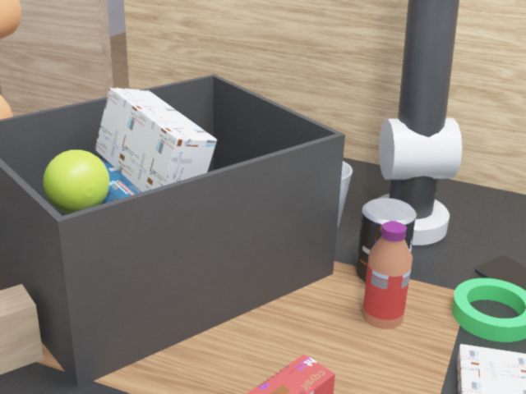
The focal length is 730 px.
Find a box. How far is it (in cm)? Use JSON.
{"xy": [151, 140], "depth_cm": 91.2}
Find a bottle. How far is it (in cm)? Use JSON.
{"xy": [387, 278], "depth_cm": 91.1}
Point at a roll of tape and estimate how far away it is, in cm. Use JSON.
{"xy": [486, 322], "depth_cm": 92.5}
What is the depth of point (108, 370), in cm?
85.4
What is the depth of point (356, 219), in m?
1.20
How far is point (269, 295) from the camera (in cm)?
98.6
